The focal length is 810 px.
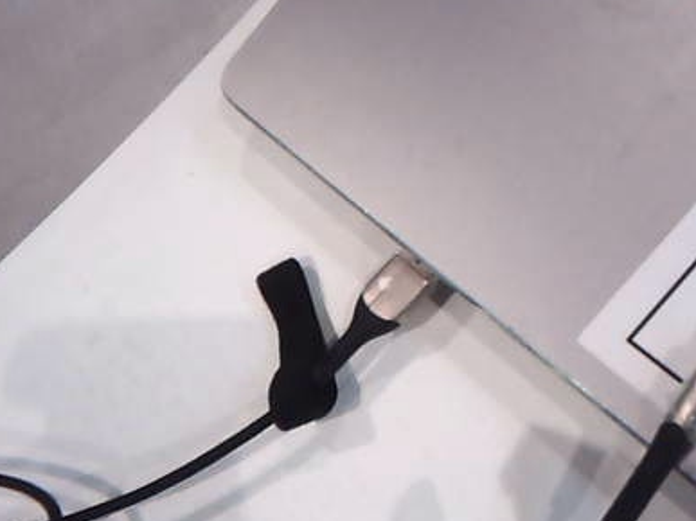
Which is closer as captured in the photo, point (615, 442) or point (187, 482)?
point (615, 442)

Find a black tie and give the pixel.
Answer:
[295, 349]

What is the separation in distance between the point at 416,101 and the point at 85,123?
44.80 inches

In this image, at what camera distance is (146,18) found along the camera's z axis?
1274mm

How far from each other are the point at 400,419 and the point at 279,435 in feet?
0.12

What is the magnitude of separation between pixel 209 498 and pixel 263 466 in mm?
18

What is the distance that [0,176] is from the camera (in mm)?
1303

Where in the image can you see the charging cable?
[175,476]

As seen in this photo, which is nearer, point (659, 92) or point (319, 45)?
point (659, 92)

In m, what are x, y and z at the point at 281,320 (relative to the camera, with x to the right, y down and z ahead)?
(-0.018, 0.017, 0.227)

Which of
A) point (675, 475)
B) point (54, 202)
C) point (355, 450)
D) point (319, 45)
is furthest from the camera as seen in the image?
point (54, 202)

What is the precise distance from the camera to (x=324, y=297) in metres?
0.23

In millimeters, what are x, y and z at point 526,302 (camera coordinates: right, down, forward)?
(41, 10, 185)

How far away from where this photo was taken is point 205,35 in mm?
1215

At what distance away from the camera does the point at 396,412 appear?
0.21 m

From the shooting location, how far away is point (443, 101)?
210 mm

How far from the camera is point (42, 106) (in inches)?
51.57

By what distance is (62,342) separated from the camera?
263 millimetres

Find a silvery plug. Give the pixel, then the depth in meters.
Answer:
[398,293], 0.206 meters

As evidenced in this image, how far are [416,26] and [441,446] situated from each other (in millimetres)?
111
